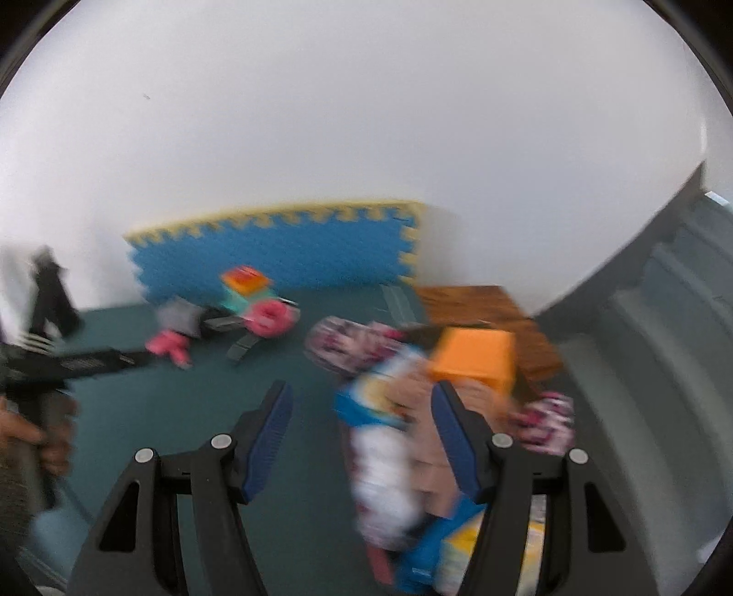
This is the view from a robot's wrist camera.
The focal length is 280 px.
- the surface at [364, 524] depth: 0.134 metres
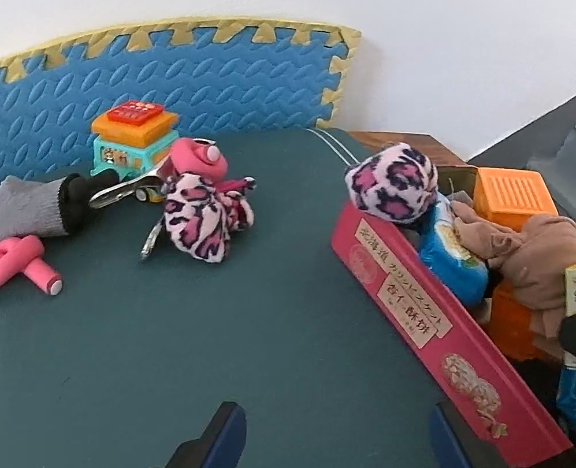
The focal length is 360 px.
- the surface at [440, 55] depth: 0.525 metres
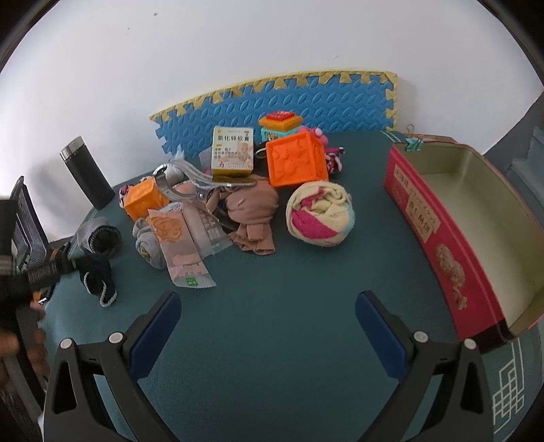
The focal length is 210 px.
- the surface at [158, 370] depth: 0.143 metres
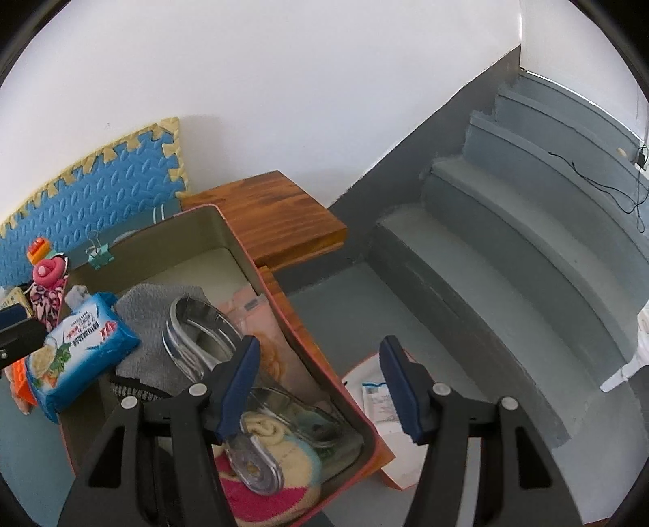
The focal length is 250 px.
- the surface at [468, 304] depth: 0.562 metres
